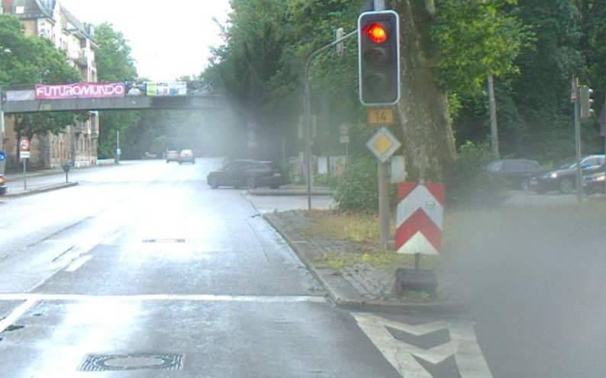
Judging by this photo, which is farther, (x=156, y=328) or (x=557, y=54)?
(x=557, y=54)

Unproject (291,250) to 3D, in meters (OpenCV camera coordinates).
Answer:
(-0.20, 0.97, 20.60)

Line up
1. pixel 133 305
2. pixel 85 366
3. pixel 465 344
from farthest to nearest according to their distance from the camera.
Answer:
pixel 133 305 > pixel 465 344 > pixel 85 366

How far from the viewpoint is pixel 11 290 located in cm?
1422

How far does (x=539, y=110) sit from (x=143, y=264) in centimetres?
5274

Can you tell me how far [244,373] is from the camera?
8.92 m

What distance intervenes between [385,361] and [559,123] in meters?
64.1

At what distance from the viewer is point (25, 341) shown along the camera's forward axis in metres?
10.2

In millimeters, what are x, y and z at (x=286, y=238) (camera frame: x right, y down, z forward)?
(-320, 892, 23470)

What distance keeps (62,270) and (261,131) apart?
54.5 meters

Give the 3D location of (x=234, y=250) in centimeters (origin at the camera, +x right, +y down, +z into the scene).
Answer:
(-116, 99, 2081)

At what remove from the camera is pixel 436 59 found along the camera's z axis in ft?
106

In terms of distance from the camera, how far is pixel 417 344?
1075 cm

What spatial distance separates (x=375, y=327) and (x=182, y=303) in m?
2.51

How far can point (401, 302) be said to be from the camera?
512 inches

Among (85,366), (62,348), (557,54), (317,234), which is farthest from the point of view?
(557,54)

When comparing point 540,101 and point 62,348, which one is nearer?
point 62,348

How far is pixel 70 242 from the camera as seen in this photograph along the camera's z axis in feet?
75.0

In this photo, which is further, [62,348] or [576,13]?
[576,13]

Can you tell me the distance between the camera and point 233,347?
10133 mm

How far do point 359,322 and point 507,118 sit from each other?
56178 mm

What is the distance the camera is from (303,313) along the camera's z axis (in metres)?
12.6

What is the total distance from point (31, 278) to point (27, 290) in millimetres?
1531
